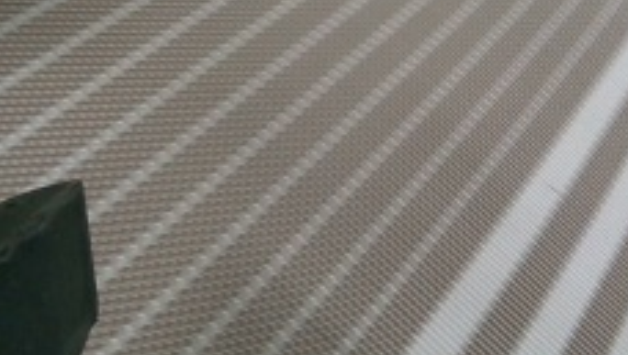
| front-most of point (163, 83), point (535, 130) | point (163, 83) |
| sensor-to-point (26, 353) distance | 6.9 centimeters |
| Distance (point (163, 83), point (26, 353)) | 9.7 centimeters |
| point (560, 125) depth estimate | 19.4 centimeters |
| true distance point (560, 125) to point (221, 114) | 11.1 centimeters |
